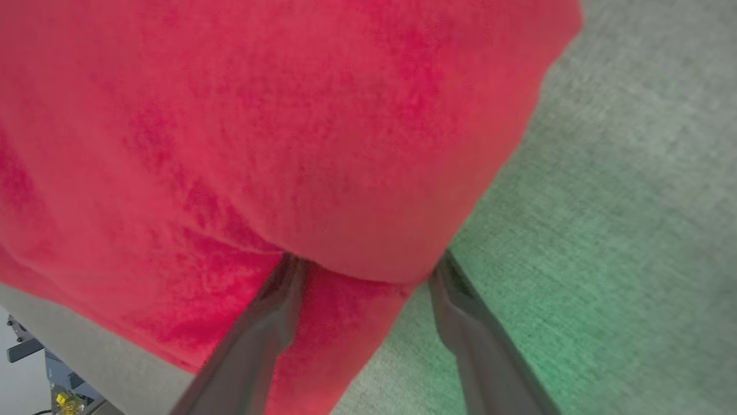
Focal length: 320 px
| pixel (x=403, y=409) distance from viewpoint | 10.7 centimetres. |
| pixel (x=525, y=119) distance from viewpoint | 7.5 centimetres. |
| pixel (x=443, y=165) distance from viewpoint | 8.0 centimetres. |
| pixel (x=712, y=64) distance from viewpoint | 6.6 centimetres. |
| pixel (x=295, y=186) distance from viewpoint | 8.8 centimetres. |
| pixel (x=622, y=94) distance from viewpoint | 7.0 centimetres. |
